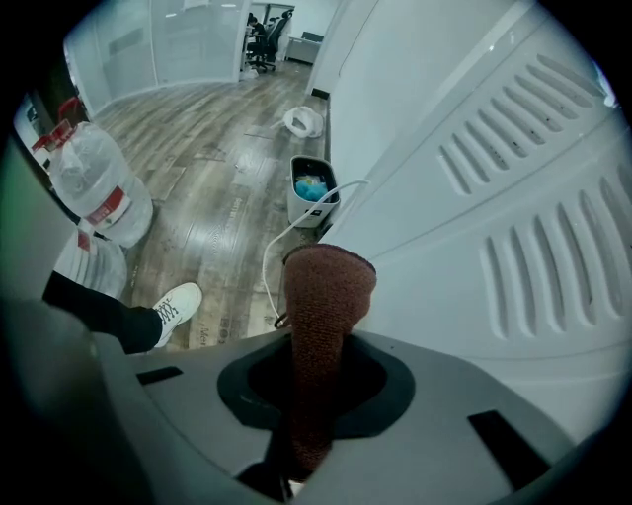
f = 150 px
point <402, 125> further than 10 centimetres from cam
True or false?
true
From the viewpoint of this shot, is point <277, 311> under 100 centimetres away? True or false?
true
What's the camera depth reading for point <224, 294> (cm)?
Approximately 45.5 centimetres.
point <276, 194> or point <310, 157> nearer to camera
Point <310, 157> is closer.
What distance separates point <218, 236> from the camera (cm)?
It's 50.9 centimetres away.
